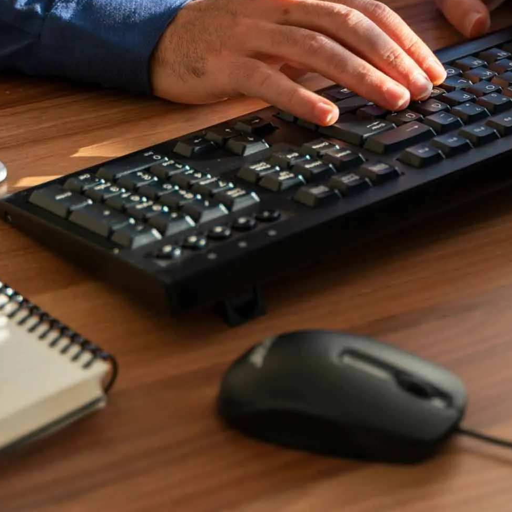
End to end, the black computer mouse near (343, 395) spans about four inches.
The distance separating the black computer mouse near (343, 395) and the black keyboard near (357, 164) is roughly six inches.
Depth comparison of the black computer mouse near (343, 395) and the black keyboard near (357, 164): the farther is the black keyboard.
